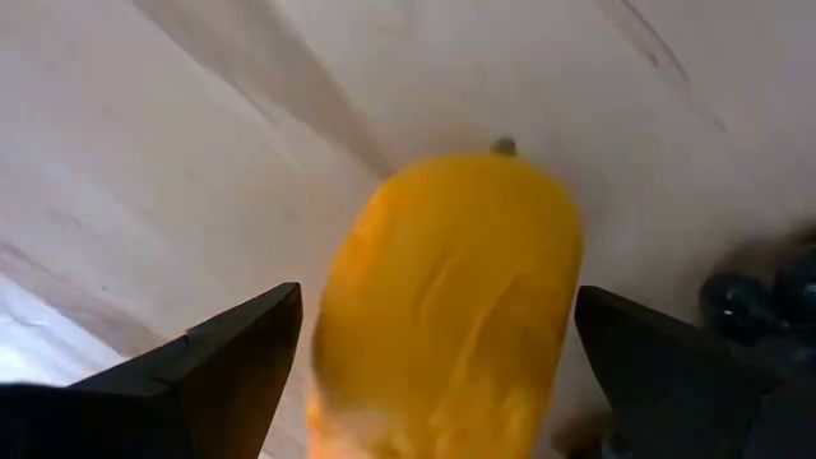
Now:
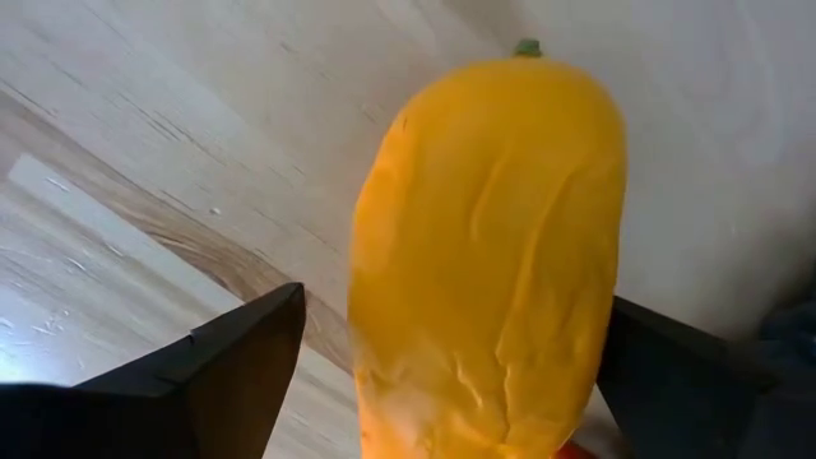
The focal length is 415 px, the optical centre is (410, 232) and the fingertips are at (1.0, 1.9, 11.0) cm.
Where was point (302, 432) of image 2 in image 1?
out of view
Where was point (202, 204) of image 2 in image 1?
[96, 281]
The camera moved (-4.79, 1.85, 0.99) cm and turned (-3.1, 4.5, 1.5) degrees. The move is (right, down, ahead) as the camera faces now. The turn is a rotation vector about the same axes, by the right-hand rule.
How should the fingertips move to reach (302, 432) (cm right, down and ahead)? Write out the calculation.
In image 1: out of view, so can't triangulate
Estimated depth ≈ 14.0 cm
Right of the camera = (x - centre x) × depth / focal length = (302 - 410) × 14.0 / 415 = -3.6 cm
Down from the camera = (y - centre y) × depth / focal length = (432 - 232) × 14.0 / 415 = 6.7 cm
From the fingertips = (right, down, depth) - fingertips = (-3.6, 6.7, 14.0) - (1.0, 1.9, 11.0) = (-4.6, 4.8, 3.0) cm
Between the fingers? no
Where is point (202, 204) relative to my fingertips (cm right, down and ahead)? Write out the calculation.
In image 1: (96, 281)
Lens distortion: small
Without the rotation = (96, 281) rotated by (3.1, -4.5, -1.5) degrees = (45, 270)
Disparity in x = 45 - 202 = -157 px
Pixels from centre = 45 - 410 = -365 px
Depth = (focal length × move right - pixels from centre × move ahead) / disparity = (415 × (-4.79) - (-365) × 0.99) / (-157) = (-1987.85 - (-361.35)) / (-157) = -1626.5 / (-157) = 10.4 cm
Right of the camera = (x - centre x) × depth / focal length = (202 - 410) × 10.4 / 415 = -5.2 cm
Down from the camera = (y - centre y) × depth / focal length = (204 - 232) × 10.4 / 415 = -0.7 cm
From the fingertips = (right, down, depth) - fingertips = (-5.2, -0.7, 10.4) - (1.0, 1.9, 11.0) = (-6.2, -2.6, -0.6) cm
Between the fingers? no
